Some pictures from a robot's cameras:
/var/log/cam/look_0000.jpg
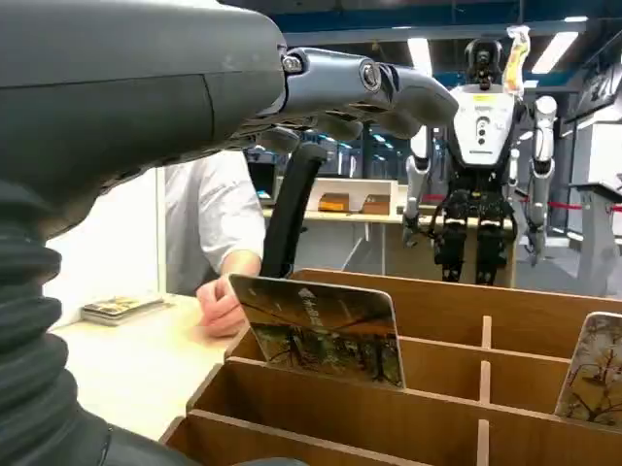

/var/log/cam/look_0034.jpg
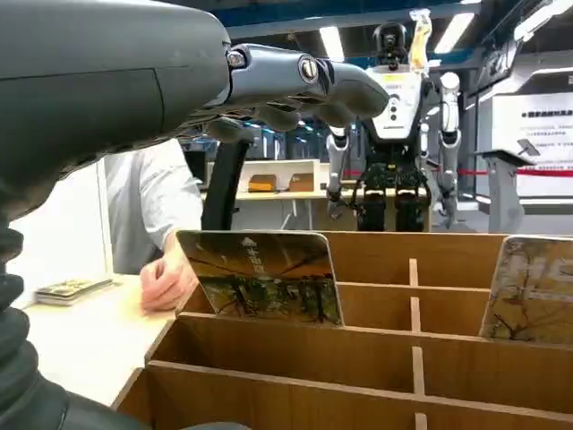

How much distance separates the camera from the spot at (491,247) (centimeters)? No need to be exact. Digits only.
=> 18
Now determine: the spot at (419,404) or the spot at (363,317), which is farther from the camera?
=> spot at (363,317)
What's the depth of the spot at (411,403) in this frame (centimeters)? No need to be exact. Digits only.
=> 12
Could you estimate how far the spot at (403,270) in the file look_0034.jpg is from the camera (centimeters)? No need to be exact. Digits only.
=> 20
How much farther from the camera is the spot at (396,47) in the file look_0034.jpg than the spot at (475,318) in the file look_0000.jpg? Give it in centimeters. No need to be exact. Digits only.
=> 172
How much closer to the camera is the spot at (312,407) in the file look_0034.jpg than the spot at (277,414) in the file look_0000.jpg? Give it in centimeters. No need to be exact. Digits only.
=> 4
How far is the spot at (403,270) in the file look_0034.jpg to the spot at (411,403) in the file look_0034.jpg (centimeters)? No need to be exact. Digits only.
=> 9
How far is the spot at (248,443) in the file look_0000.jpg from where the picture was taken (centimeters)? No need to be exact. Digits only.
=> 15
